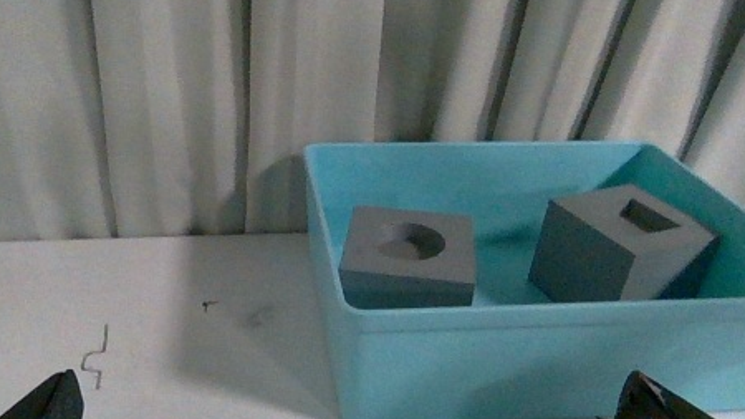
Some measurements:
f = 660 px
<question>How far ahead of the fingertips, along the approach axis, is the blue box at x=517, y=355 in millimeters?</question>
<answer>Roughly 233 mm ahead of the tips.</answer>
<question>How far are the tips of the gripper jaws from the recessed cube at x=613, y=245 in millimeters?</question>
<answer>Looks like 443 mm.</answer>
<question>can u tell if the blue box at x=517, y=355 is left or right of gripper</question>
<answer>My answer: right.</answer>
